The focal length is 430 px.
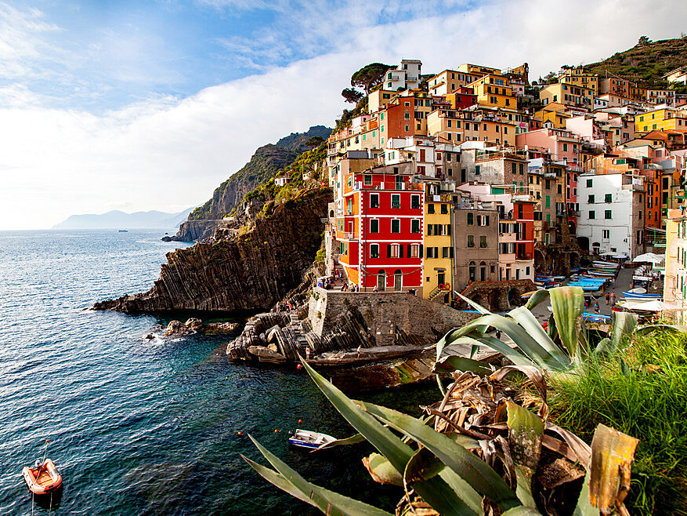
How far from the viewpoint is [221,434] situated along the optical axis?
2673cm

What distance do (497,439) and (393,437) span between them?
86 cm

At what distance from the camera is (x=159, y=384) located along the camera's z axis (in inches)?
1389

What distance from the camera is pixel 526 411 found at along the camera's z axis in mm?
3555

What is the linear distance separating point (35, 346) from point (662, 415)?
56.7m

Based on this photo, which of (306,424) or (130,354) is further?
(130,354)

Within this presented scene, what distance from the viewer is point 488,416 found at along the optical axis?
4.18m

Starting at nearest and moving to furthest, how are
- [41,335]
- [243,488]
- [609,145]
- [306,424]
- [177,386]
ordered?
1. [243,488]
2. [306,424]
3. [177,386]
4. [41,335]
5. [609,145]

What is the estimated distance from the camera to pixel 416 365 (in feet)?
116

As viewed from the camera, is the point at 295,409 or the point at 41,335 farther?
the point at 41,335

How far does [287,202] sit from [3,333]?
133ft

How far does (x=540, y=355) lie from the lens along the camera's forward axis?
6132 millimetres

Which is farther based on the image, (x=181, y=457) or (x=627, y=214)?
(x=627, y=214)

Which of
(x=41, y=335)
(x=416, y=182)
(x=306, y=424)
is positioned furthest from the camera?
(x=41, y=335)

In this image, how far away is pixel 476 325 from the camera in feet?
19.4

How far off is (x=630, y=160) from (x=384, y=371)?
1991 inches

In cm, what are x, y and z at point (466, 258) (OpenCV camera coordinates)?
(1215, 4, 4294)

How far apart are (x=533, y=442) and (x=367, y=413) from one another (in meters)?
1.34

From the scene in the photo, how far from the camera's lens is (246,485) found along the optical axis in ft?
72.1

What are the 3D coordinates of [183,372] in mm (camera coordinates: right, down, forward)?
(-13937, 9941, 37838)

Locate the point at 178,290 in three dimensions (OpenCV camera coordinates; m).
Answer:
(-25.33, 4.98, 66.50)

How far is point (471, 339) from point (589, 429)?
6.78 feet

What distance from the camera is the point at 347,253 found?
4500cm
